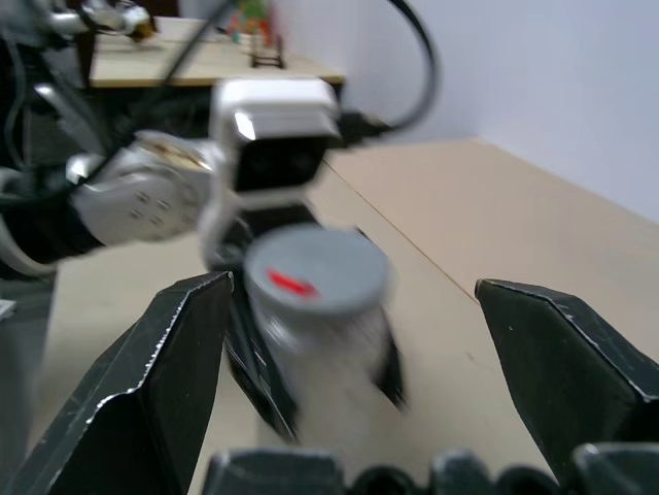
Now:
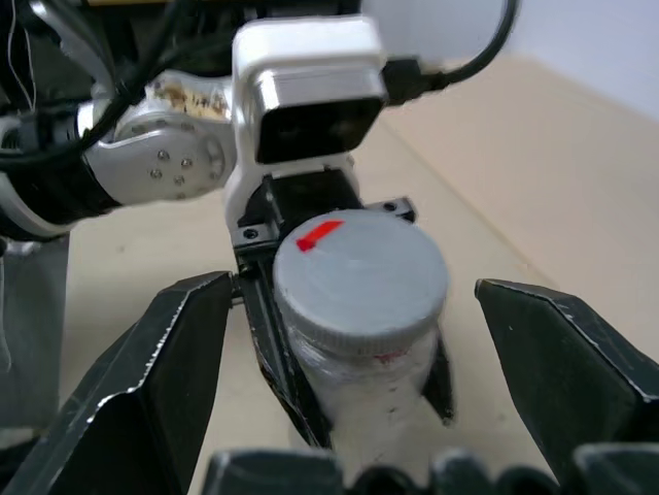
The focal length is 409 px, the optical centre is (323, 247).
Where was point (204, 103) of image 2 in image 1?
[183, 156]
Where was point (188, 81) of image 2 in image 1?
[171, 139]
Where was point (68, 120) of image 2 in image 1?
[59, 170]
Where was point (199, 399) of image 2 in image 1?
on the gripper
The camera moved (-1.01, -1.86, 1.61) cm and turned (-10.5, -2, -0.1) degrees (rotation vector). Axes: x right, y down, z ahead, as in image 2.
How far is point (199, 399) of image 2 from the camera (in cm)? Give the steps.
Same point in image 1: it moves with the camera, so can't triangulate
Depth by eye ≈ 7.6 cm
